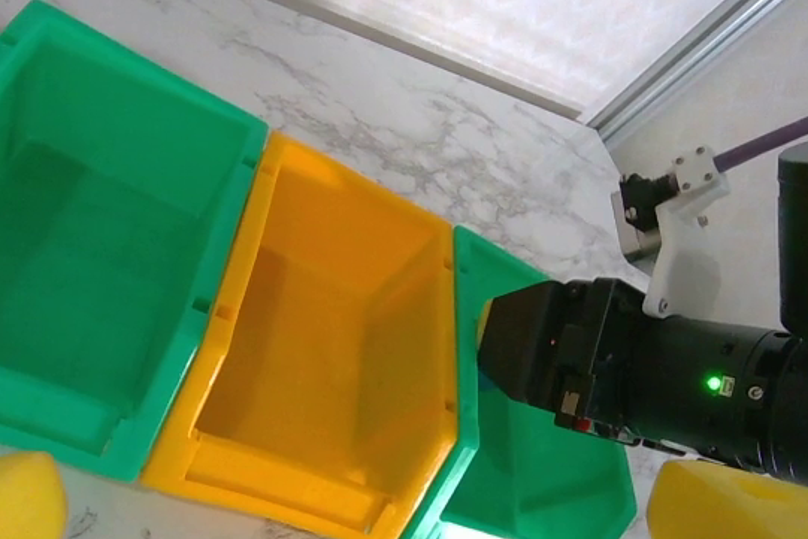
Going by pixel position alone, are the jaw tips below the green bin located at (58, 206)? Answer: Yes.
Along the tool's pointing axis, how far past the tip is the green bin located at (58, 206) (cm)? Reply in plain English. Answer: Looking down the gripper's axis, the fingertips are behind the green bin located at (58, 206) by 22.0 centimeters.
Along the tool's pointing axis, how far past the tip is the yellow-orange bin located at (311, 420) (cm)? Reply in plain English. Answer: Looking down the gripper's axis, the fingertips are behind the yellow-orange bin located at (311, 420) by 17.8 centimeters.
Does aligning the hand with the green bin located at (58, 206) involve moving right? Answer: no
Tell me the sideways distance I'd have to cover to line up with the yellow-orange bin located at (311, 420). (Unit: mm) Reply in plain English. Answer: Lining my fingers up with the yellow-orange bin located at (311, 420) takes a sideways move of 26 millimeters left.
